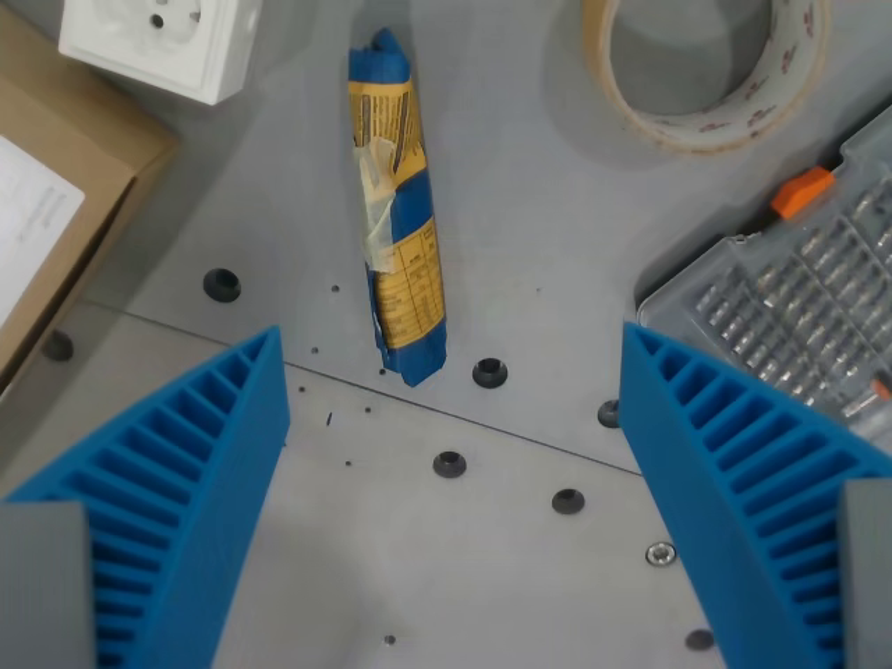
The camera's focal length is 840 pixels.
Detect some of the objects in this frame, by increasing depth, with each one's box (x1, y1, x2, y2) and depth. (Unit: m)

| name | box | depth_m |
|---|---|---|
| white power socket | [59, 0, 263, 105] | 0.316 |
| cardboard box | [0, 6, 177, 390] | 0.321 |
| tape roll | [583, 0, 831, 155] | 0.335 |
| blue yellow wrapped package | [348, 29, 446, 386] | 0.368 |
| metal nut | [645, 542, 677, 567] | 0.484 |

